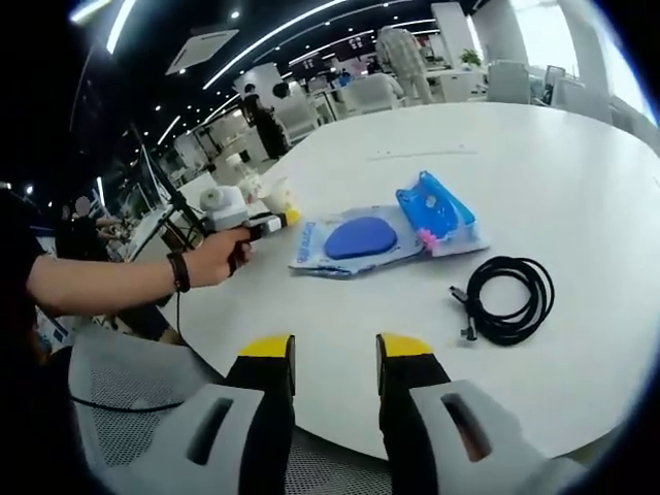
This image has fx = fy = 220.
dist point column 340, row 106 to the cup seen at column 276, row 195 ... 3.9 metres.
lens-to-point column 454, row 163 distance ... 0.4 metres.
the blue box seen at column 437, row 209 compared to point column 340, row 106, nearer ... The blue box seen at column 437, row 209.
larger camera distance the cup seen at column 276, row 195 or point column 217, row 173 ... Point column 217, row 173.
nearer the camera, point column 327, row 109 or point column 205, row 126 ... Point column 327, row 109.
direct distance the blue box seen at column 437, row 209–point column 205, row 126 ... 6.4 metres.
